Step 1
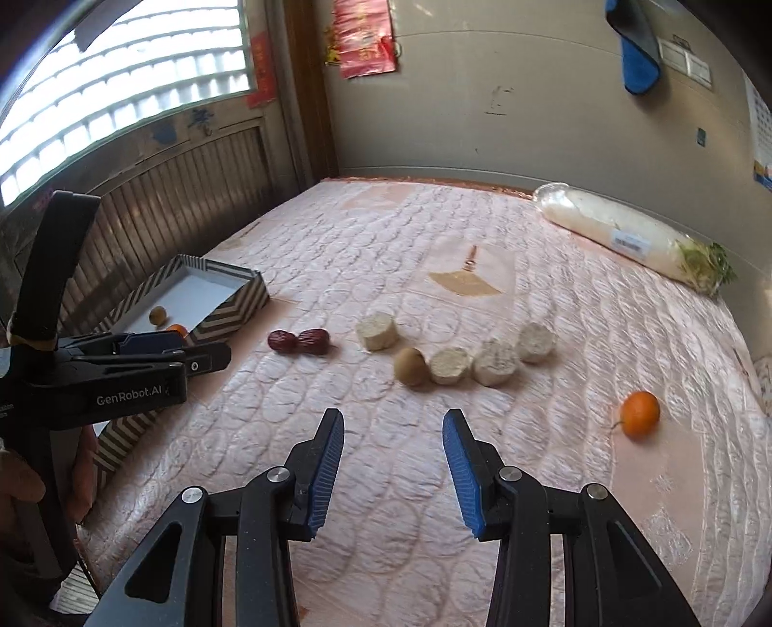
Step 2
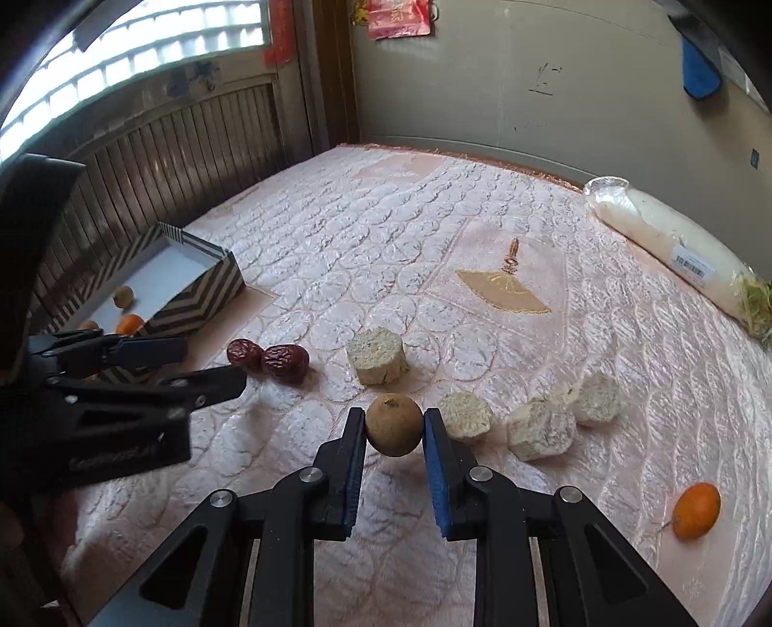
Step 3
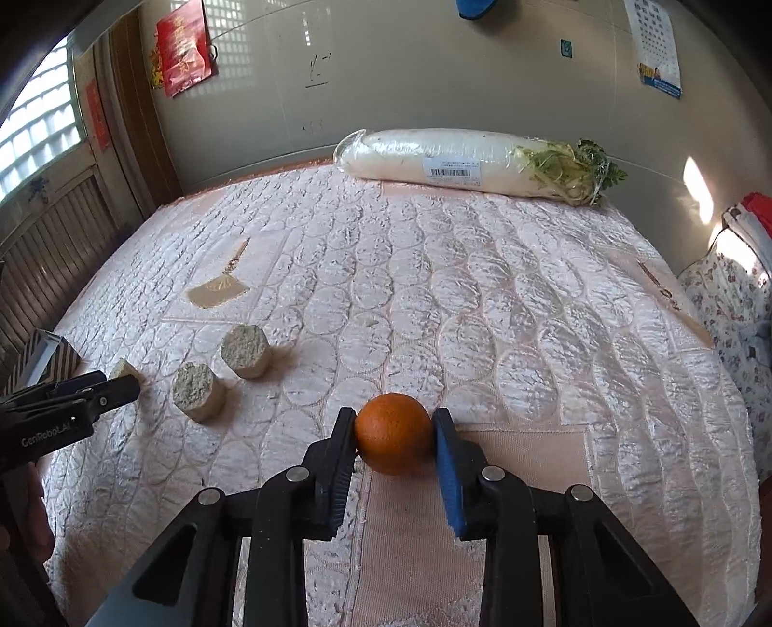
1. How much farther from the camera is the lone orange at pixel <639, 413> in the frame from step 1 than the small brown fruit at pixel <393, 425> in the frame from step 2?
3.1 cm
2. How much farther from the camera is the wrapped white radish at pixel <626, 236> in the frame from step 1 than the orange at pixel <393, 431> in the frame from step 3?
17.8 cm
